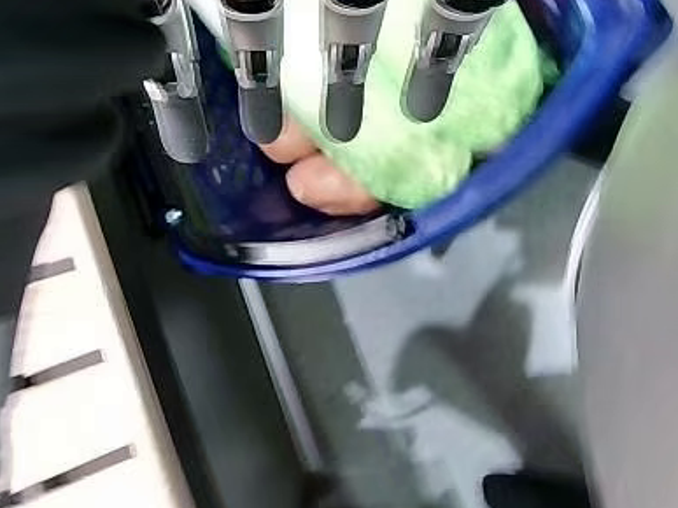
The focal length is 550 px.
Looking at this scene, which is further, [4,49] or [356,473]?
[356,473]

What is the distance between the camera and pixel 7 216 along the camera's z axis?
64 millimetres

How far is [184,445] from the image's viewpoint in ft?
1.009

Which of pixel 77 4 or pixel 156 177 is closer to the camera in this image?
pixel 77 4

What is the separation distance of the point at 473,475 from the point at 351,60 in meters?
0.685

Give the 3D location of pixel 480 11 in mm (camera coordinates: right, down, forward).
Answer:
(35, -61, 145)

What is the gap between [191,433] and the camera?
311mm

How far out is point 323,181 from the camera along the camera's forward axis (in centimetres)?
51.7

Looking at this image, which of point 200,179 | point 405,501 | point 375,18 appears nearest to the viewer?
point 375,18

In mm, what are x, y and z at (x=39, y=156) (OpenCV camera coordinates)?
(-34, -11, 61)

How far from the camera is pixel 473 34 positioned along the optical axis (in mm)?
158

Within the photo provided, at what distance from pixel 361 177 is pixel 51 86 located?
447 millimetres

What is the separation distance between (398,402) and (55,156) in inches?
29.13

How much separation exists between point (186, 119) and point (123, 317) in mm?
186

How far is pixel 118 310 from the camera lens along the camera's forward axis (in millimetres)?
311

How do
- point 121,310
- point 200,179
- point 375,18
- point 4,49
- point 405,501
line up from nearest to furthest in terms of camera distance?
1. point 4,49
2. point 375,18
3. point 121,310
4. point 200,179
5. point 405,501

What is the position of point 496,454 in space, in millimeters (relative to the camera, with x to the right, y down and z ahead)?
(201, 259, 733)

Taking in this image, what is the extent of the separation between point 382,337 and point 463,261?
14.8 centimetres

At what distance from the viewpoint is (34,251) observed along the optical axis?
7.9 cm

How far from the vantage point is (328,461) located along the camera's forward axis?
31.24 inches

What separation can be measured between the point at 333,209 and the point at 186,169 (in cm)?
13.9

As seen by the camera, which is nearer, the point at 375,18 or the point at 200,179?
the point at 375,18

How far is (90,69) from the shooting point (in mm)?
61
